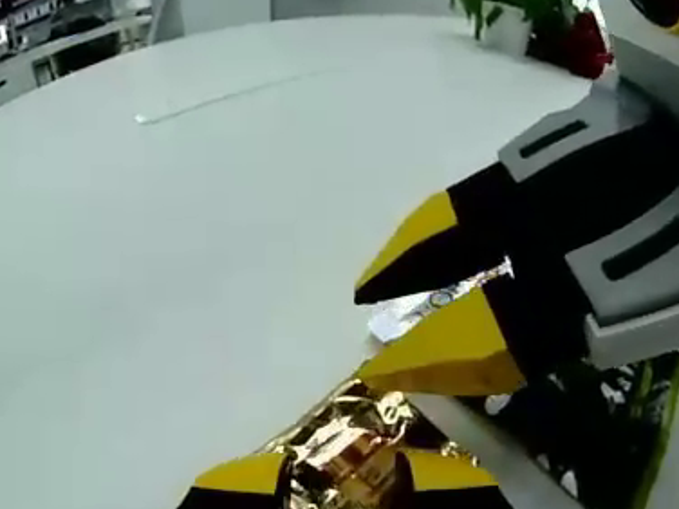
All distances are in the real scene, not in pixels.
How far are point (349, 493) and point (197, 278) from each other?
13.1 centimetres

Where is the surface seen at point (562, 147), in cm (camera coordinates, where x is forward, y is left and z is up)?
(10.3, -7.0, 3.5)

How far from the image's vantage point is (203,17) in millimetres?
2198

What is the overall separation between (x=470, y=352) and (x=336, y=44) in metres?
0.72

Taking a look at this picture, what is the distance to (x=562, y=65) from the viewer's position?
0.80 m

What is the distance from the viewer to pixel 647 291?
0.06m

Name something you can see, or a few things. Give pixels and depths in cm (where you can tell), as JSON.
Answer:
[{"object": "white round table", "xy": [107, 298], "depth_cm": 17.8}, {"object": "white sachet", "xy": [443, 298]}, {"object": "crinkled gold foil packet", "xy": [353, 488], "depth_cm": 11.6}]

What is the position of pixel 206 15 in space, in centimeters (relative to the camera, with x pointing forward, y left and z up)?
(220.6, 92.0, 170.5)

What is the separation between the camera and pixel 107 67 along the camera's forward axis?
634 millimetres

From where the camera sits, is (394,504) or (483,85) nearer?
(394,504)

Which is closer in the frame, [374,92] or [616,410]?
[616,410]

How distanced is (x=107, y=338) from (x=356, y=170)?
7.89 inches

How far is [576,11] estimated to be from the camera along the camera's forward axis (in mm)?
681

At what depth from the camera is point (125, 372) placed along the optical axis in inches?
5.78

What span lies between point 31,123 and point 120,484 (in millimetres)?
573

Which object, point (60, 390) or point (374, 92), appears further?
point (374, 92)

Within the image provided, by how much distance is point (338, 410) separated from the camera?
14.0 cm

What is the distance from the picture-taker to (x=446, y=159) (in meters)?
0.30
